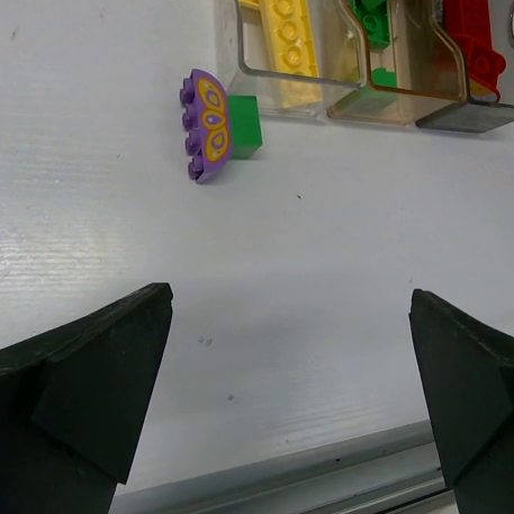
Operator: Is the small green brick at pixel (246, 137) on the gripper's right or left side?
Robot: left
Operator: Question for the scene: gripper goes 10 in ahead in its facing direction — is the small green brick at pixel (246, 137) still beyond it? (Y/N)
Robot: N
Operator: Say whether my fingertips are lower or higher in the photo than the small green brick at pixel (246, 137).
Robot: lower
